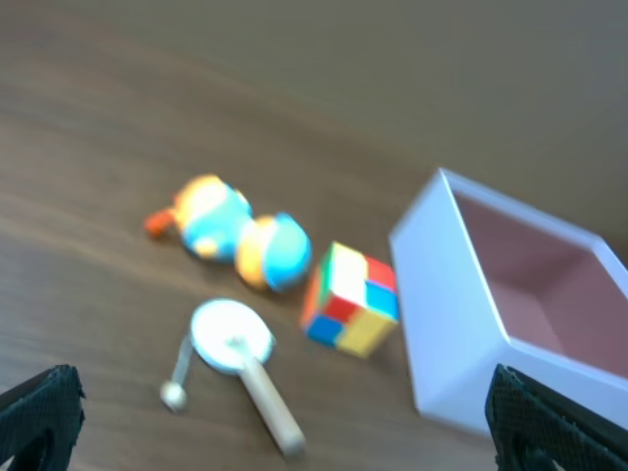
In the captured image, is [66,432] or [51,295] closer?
[66,432]

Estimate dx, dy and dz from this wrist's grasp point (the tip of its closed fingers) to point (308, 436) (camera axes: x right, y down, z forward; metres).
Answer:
(0.003, 0.087, 0.159)

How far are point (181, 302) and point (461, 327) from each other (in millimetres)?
189

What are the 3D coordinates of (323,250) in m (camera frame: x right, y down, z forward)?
(0.008, 0.014, 0.389)

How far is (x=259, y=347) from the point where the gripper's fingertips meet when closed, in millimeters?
184

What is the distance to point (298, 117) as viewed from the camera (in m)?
0.573

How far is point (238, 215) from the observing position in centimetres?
31.6

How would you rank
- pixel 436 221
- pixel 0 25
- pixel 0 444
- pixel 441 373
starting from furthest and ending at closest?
pixel 0 25, pixel 436 221, pixel 441 373, pixel 0 444

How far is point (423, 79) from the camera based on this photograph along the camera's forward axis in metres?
0.599

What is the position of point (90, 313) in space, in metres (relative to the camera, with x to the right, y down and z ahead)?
(-0.136, 0.048, 0.250)

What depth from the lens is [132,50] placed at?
1.704 ft

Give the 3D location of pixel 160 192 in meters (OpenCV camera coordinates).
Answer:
(-0.130, -0.036, 0.352)

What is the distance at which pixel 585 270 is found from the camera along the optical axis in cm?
43.5

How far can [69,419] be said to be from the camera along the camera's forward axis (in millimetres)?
87

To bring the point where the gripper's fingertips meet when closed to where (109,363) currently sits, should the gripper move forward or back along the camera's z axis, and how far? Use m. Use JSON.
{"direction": "forward", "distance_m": 0.139}

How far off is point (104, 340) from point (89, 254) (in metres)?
0.069

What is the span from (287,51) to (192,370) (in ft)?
1.511

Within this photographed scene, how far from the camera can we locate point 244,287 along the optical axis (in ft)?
1.040

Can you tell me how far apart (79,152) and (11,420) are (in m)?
0.330

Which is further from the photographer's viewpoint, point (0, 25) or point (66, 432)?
point (0, 25)

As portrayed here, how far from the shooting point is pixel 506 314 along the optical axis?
43.7 centimetres

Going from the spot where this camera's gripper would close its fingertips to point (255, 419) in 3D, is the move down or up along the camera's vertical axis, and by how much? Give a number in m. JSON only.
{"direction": "down", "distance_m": 0.075}

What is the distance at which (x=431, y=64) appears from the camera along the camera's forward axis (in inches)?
23.13

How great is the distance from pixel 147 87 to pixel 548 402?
49.8 cm

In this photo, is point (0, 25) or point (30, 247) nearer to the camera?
point (30, 247)

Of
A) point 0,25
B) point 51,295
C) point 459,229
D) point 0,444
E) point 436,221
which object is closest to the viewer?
point 0,444

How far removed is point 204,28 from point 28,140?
1.010 ft
